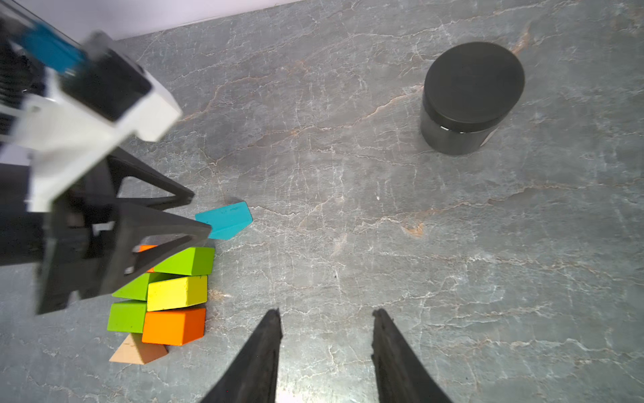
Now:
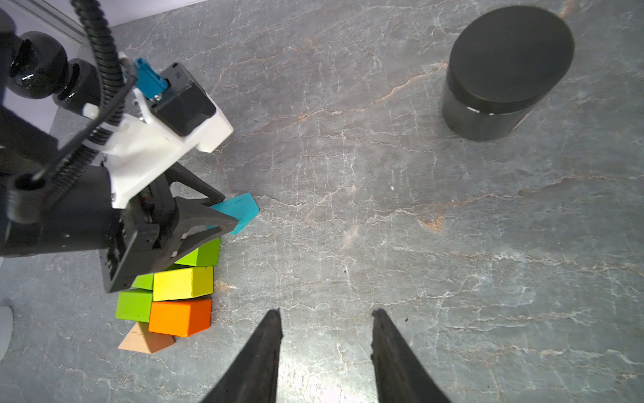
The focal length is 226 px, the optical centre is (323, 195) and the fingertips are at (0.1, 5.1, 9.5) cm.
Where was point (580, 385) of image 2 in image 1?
[545, 372]
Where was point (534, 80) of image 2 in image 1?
[494, 104]
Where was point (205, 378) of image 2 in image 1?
[199, 388]
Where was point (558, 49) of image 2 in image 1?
[512, 79]
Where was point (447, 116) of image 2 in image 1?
[425, 133]
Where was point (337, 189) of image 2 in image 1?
[327, 199]
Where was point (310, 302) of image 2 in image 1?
[303, 307]
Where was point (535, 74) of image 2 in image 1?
[494, 99]
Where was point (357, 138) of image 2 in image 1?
[345, 152]
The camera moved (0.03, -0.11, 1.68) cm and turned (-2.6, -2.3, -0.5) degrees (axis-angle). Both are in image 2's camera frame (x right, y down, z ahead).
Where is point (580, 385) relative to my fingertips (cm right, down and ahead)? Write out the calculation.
In image 1: (545, 372)
Lens distortion: small
Corrected for the turn = (545, 372) rotated by (2.6, 2.3, 0.5) degrees = (554, 365)
Disparity in x = 554 - 580 = -26 px
Pixels from centre = 554 - 323 = 231 px
Depth = (focal length * move right - pixels from centre * move ahead) / disparity = (226 * 0.03 - 231 * 1.68) / (-26) = (6.78 - 388.08) / (-26) = -381.3 / (-26) = 14.7 cm
Right of the camera: about 16.8 cm
Down from the camera: about 11.6 cm
From the fingertips = (right, down, depth) - fingertips = (16.8, 11.6, 14.7) - (0.1, 5.1, 9.5) = (16.7, 6.5, 5.2) cm
Would closing now pinch that exact spot? no
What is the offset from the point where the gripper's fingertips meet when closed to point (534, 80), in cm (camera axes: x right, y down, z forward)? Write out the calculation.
In image 1: (494, 104)
Lens distortion: small
Corrected for the turn = (494, 104) rotated by (2.6, 2.3, 0.5) degrees = (513, 90)
Disparity in x = 513 - 534 = -21 px
Pixels from centre = 513 - 323 = 190 px
Depth = (focal length * move right - pixels from centre * move ahead) / disparity = (226 * 0.03 - 190 * 1.68) / (-21) = (6.78 - 319.2) / (-21) = -312.42 / (-21) = 14.9 cm
Right of the camera: about 14.0 cm
Down from the camera: about -7.1 cm
From the fingertips = (right, down, depth) - fingertips = (14.0, -7.1, 14.9) - (0.1, 5.1, 9.5) = (13.9, -12.2, 5.4) cm
Would closing now pinch that exact spot? no
